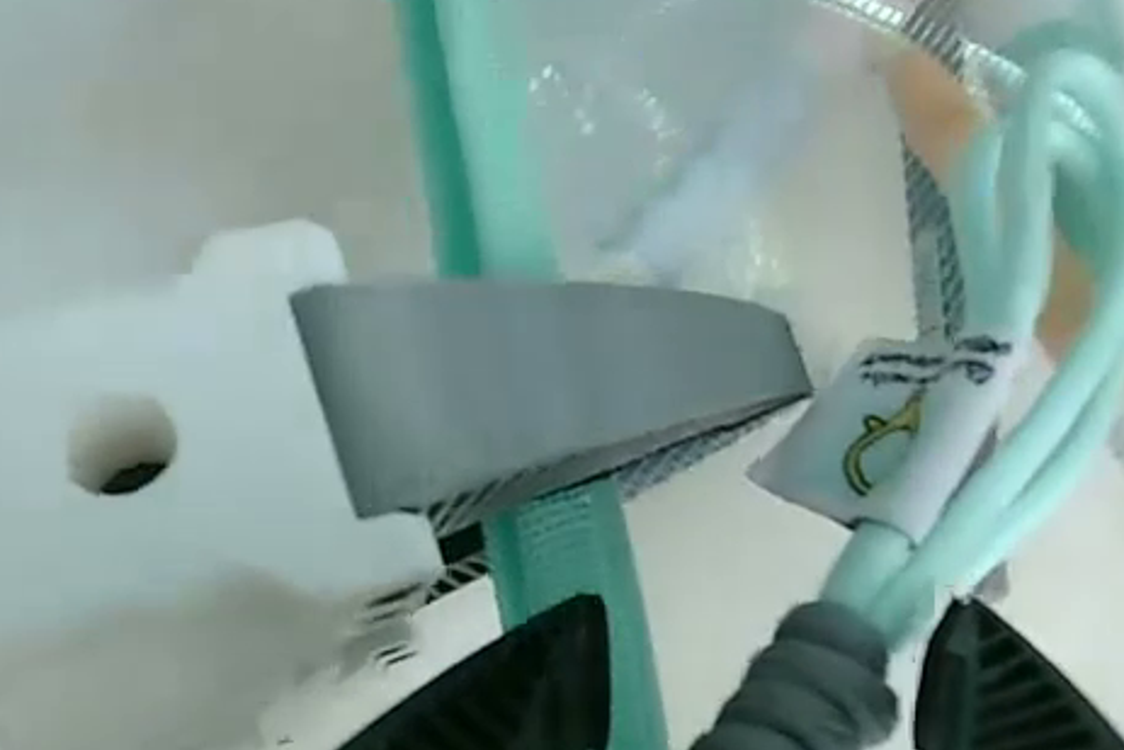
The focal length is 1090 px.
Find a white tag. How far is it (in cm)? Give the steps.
Pixel: (882, 450)
Edge pixels: (829, 516), (946, 341)
Apparent span = √((946 − 829)² + (516 − 341)²) = 211 px
Physical span ≈ 2.9 cm
Distance from the camera = focal length × physical span ÷ apparent span = 1090 × 2.9 ÷ 211 = 15.0 cm
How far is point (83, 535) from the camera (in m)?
0.096
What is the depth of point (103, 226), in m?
0.234
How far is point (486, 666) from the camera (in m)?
0.118
